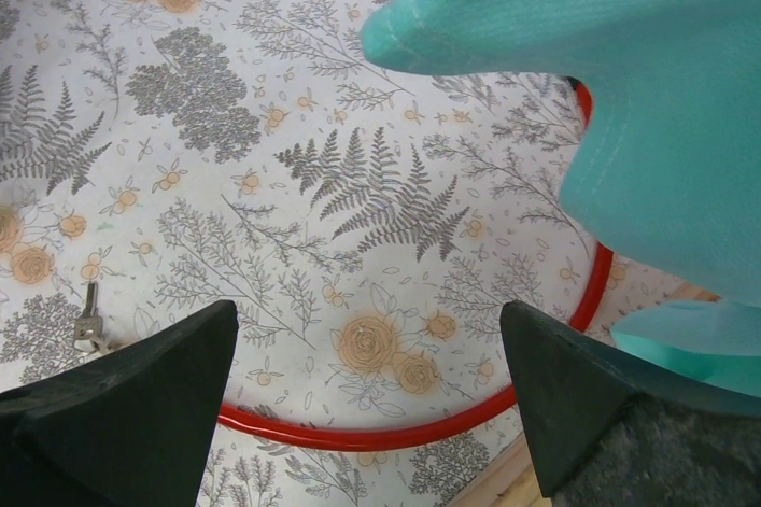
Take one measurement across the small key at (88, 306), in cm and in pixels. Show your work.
Physical size ≈ 3.7 cm
Edges: (88, 287), (88, 339)
Apparent size = 339 − 287 = 52 px
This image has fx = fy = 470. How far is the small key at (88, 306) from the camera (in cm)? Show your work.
Depth = focal length × physical size ÷ apparent size = 470 × 3.7 ÷ 52 = 33.4 cm
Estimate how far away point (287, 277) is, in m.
0.35
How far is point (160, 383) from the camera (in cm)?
9.7
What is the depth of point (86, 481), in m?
0.07
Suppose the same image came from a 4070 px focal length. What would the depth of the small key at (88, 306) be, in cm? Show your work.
Depth = focal length × physical size ÷ apparent size = 4070 × 3.7 ÷ 52 = 289.6 cm
